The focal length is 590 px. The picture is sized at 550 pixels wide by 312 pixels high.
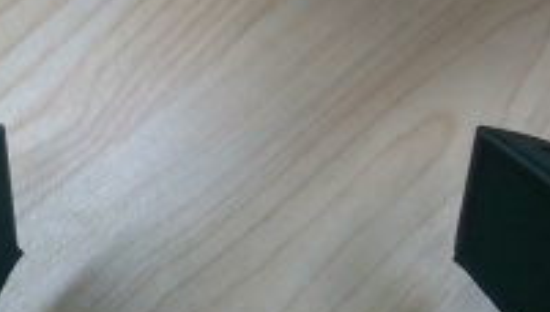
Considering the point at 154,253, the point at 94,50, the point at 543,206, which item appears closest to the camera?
the point at 543,206

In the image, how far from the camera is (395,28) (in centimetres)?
14.8

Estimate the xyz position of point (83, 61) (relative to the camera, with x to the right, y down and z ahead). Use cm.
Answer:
(-4.5, -2.2, 13.5)

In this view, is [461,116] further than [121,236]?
Yes

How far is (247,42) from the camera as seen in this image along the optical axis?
142 mm

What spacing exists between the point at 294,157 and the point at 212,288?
0.033 metres

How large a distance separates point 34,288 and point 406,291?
71mm

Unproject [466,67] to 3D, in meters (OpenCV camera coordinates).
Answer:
(0.043, -0.021, 0.145)

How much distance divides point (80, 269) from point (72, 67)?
1.94 inches

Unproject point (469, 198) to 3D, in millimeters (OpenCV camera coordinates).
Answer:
(30, 7, 97)

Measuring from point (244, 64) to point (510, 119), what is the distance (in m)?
0.060

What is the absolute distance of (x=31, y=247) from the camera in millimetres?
113

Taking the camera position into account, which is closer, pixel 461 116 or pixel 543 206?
pixel 543 206

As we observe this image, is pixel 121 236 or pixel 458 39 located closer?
pixel 121 236

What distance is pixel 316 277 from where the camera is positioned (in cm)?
11.7

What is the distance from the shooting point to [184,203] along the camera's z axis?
0.121 meters

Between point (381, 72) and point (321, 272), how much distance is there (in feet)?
0.166

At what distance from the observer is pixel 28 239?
113 millimetres

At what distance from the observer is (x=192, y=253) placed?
11.6 centimetres

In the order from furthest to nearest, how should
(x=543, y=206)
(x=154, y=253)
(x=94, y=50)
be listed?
1. (x=94, y=50)
2. (x=154, y=253)
3. (x=543, y=206)

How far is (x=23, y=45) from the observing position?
0.135m

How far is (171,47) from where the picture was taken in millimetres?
139

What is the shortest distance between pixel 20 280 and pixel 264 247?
4.8 centimetres
